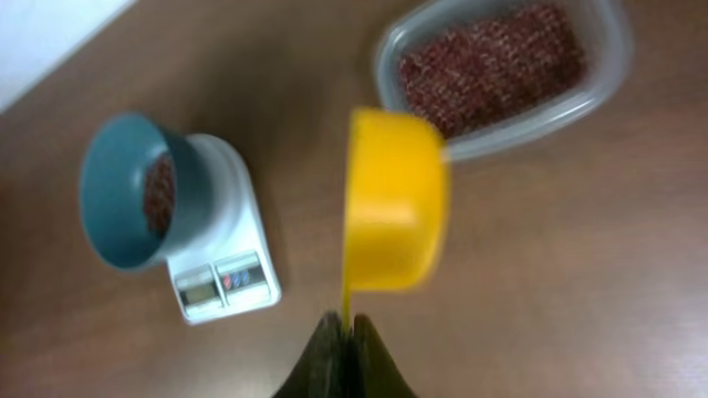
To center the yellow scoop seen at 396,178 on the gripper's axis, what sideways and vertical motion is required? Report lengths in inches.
The in-plane displacement from the gripper axis to the yellow scoop seen at 396,178 amounts to 0.5 inches right and 1.3 inches up.

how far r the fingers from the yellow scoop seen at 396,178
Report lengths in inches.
About 1.7 inches from the yellow scoop seen at 396,178.

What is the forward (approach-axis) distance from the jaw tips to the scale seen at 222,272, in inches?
11.0 inches or so.

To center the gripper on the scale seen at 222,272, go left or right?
Left, judging by the image.

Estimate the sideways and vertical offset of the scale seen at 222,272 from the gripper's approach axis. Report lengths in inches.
To line the gripper up with the scale seen at 222,272 in its own frame, it should move 6.1 inches left and 7.4 inches down.

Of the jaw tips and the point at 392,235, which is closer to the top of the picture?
The point at 392,235 is nearer the top of the picture than the jaw tips.

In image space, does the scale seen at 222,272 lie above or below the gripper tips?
In the photo, the scale seen at 222,272 is above the gripper tips.

